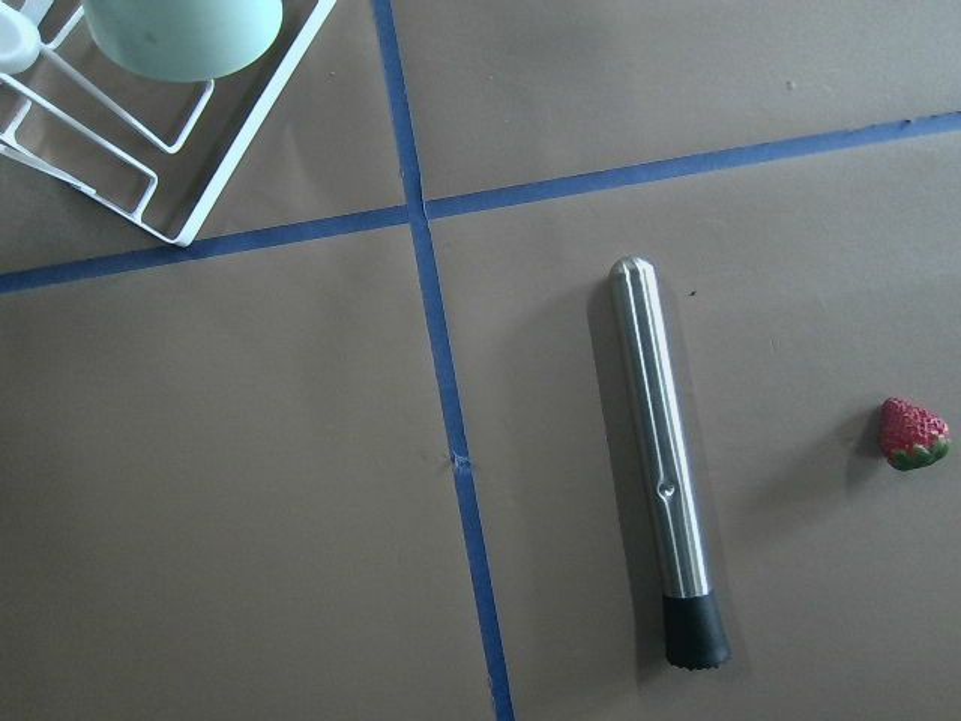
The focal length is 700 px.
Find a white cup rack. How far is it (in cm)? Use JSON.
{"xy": [21, 45], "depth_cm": 20.8}
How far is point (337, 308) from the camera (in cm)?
36.6
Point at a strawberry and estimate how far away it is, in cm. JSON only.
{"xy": [916, 436], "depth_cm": 34.2}
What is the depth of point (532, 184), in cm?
36.8
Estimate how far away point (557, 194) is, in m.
0.368
